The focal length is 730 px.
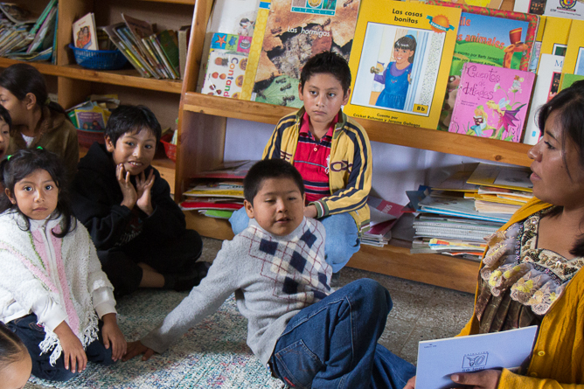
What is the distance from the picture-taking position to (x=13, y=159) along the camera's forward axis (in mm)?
2018

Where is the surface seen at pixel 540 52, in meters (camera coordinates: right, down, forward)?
(0.92, -0.53, 2.89)

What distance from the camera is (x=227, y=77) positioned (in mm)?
3186

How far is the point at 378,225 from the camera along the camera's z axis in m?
3.20

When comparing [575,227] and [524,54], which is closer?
[575,227]

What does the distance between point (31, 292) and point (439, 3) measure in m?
1.95

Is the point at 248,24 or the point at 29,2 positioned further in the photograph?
the point at 29,2

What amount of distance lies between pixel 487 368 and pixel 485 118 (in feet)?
5.63

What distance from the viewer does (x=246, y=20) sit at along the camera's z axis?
3.20m

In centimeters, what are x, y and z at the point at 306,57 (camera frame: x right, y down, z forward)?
(5, -57, 311)

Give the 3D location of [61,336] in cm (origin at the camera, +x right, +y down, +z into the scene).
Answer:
(-63, 39, 193)

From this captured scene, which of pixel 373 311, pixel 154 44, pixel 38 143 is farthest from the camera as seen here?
pixel 154 44

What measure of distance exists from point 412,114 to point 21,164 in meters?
1.61

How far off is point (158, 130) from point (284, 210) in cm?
76

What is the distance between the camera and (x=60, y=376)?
2.06 metres

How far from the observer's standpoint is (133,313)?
8.42ft

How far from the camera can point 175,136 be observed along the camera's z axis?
366 centimetres

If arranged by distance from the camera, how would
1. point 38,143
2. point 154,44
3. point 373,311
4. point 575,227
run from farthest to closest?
1. point 154,44
2. point 38,143
3. point 373,311
4. point 575,227

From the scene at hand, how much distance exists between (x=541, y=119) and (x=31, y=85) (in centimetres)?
210

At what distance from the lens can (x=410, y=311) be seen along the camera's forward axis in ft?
9.14

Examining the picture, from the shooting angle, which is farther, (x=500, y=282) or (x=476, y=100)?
(x=476, y=100)

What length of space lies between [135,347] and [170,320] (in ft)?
0.51

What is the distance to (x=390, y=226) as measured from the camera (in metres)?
3.21
